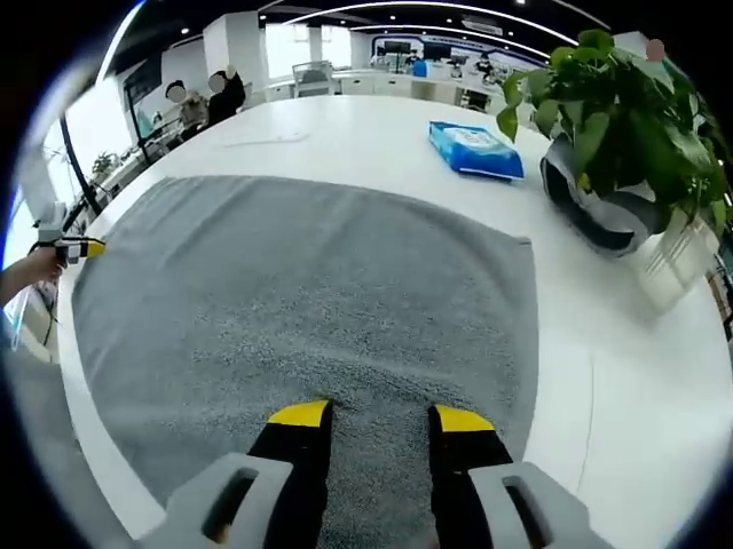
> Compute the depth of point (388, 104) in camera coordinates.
0.561 m.
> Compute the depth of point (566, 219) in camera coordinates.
0.234 m.
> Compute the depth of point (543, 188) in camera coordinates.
0.280 m.
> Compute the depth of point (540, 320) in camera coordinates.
0.151 m.
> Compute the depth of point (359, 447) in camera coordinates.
0.097 m.
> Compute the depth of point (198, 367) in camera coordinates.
0.117 m.
